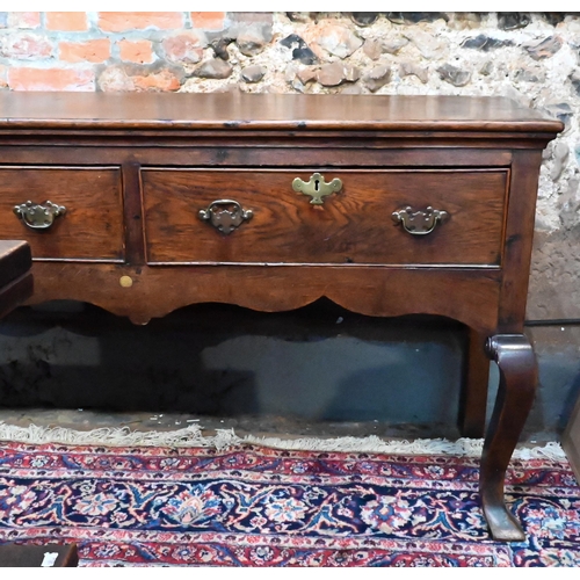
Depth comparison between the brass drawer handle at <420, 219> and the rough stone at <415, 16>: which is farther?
the rough stone
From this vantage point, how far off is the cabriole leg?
about 196 centimeters
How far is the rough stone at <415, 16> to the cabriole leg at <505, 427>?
about 98 centimeters
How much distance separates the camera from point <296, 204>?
about 181 centimeters
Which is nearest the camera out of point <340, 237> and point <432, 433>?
point <340, 237>
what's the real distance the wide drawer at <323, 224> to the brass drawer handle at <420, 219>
about 18 centimeters
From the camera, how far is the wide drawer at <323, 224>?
about 182 centimeters
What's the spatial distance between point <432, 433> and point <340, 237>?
about 82 centimeters
